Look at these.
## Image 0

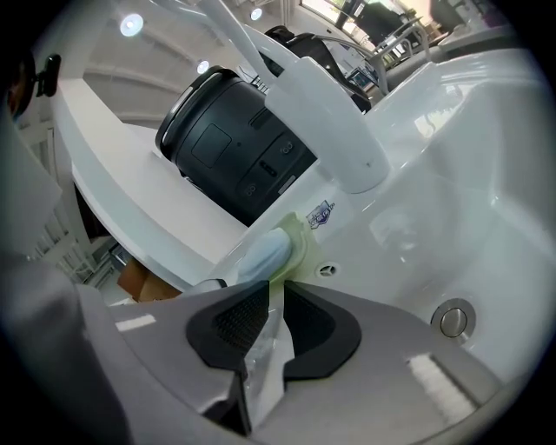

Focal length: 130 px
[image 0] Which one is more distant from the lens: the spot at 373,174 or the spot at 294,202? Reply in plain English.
Probably the spot at 294,202.
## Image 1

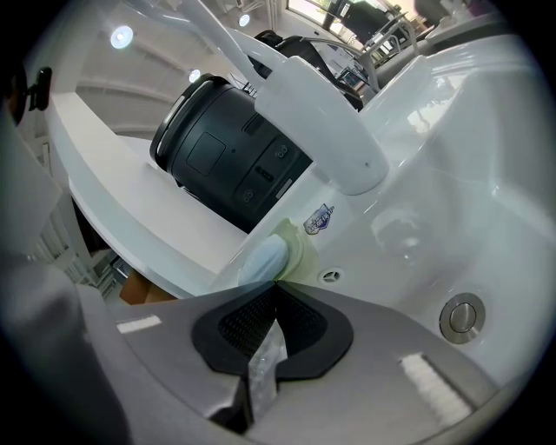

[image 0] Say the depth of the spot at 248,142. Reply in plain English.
About 46.9 cm from the camera.
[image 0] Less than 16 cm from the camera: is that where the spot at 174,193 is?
No.
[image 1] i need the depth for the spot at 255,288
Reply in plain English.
Estimated at 9.3 cm.
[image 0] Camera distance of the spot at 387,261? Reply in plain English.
Estimated at 10.7 cm.
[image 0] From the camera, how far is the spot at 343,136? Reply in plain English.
The spot at 343,136 sits about 8.1 cm away.
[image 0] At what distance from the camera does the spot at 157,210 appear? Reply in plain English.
Approximately 29.3 cm.
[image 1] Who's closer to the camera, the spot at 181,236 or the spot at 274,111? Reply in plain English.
The spot at 274,111 is nearer.
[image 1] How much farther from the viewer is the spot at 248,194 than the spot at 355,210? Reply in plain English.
Around 42.6 cm deeper.
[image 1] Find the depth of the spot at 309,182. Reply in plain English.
The camera is 16.6 cm from the spot at 309,182.
